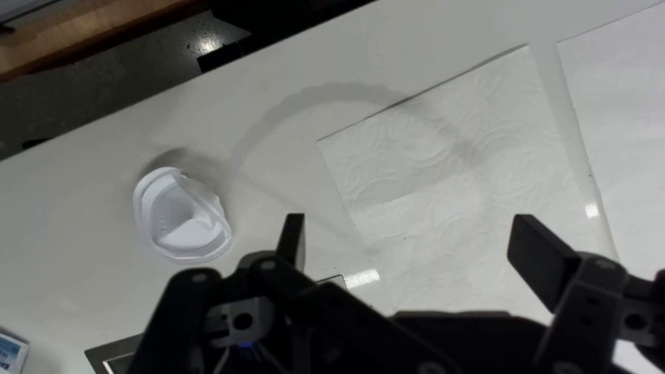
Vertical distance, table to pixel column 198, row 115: 0.0 cm
